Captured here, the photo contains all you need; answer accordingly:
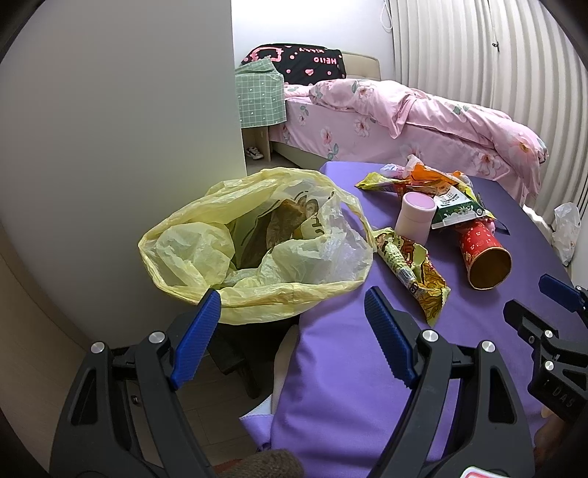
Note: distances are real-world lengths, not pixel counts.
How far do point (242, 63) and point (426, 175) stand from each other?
80.36 inches

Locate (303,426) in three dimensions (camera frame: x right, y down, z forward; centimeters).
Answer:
(1.0, 15.6, 13.6)

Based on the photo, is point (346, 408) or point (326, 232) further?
point (326, 232)

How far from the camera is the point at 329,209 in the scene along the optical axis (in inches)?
10.84

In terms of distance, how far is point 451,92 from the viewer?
1.66 metres

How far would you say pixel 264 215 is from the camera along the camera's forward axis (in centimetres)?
37.9

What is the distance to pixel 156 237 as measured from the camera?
249 mm

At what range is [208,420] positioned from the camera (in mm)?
498

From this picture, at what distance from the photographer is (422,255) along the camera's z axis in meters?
0.24

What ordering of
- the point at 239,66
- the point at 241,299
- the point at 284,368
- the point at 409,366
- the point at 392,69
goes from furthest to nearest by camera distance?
the point at 392,69 → the point at 239,66 → the point at 284,368 → the point at 241,299 → the point at 409,366

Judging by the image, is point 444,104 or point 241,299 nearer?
point 241,299

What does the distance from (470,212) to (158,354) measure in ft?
1.15

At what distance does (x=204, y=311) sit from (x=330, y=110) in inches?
49.50

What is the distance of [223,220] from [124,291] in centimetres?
29.3

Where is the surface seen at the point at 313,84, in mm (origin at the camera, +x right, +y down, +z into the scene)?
(204, -1434, 1797)

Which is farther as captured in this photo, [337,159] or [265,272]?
[337,159]

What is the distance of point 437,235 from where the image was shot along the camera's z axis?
30.5 cm

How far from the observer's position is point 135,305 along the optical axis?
1.304 feet

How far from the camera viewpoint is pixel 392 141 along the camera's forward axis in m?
0.82

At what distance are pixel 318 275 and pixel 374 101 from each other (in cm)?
79.5

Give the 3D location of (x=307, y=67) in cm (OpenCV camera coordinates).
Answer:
(15.1, -159.6, 170.9)

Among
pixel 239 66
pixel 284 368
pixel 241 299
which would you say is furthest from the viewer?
pixel 239 66

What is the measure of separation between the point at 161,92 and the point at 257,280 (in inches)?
11.41
